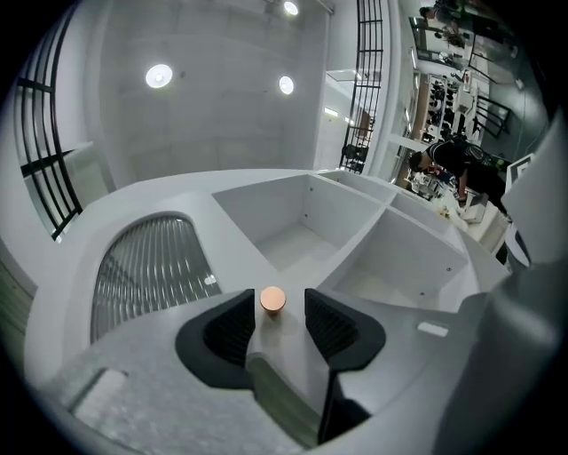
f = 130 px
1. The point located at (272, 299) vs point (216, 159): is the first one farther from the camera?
No
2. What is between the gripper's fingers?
A small orange-tan round object
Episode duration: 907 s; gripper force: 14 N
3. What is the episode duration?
907 s
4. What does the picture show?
A fisheye view of a black-fingered gripper by a small orange-tan round object, in front of a white unit with open compartments and a ribbed panel, with a person in the room behind.
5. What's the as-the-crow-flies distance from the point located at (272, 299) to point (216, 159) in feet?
roughly 15.2 ft
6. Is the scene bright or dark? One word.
Bright
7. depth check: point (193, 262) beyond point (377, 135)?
No
